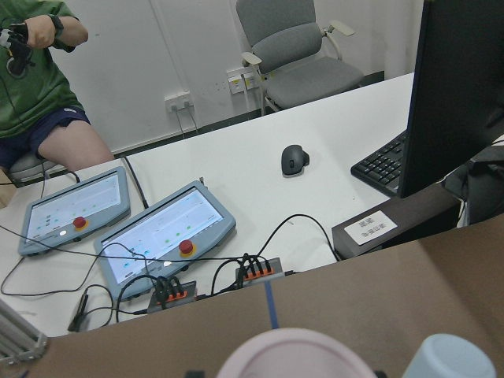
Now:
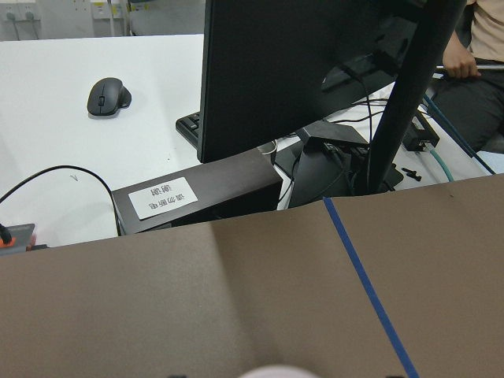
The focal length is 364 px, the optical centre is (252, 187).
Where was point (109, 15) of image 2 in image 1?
[243, 88]
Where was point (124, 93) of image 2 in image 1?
[304, 154]
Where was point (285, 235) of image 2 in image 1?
[481, 242]
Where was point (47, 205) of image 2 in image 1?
[280, 244]
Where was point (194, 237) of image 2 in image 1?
[410, 252]
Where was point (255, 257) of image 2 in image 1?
[463, 261]
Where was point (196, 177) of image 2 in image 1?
[390, 209]
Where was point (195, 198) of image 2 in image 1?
[395, 225]
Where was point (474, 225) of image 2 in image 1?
out of view
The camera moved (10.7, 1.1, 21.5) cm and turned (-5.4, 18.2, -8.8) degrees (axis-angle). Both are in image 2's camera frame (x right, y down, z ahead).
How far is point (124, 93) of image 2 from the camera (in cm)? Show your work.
In image 1: (304, 154)
Lens distortion: small
Without the rotation = (304, 154) rotated by (5.4, -18.2, 8.8) degrees = (195, 118)
Disparity in x = 195 - 124 = 71 px
Pixels from centre = 195 - 252 = -57 px
Depth = (focal length * move right - pixels from centre * move ahead) / disparity = (364 * 10.7 - (-57) * 21.5) / 71 = (3894.8 - (-1225.5)) / 71 = 5120.3 / 71 = 72.1 cm
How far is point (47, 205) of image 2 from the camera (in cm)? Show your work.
In image 1: (280, 244)
Lens distortion: small
Without the rotation = (280, 244) rotated by (5.4, -18.2, 8.8) degrees = (157, 205)
Disparity in x = 157 - 47 = 110 px
Pixels from centre = 157 - 252 = -95 px
Depth = (focal length * move right - pixels from centre * move ahead) / disparity = (364 * 10.7 - (-95) * 21.5) / 110 = (3894.8 - (-2042.5)) / 110 = 5937.3 / 110 = 54.0 cm
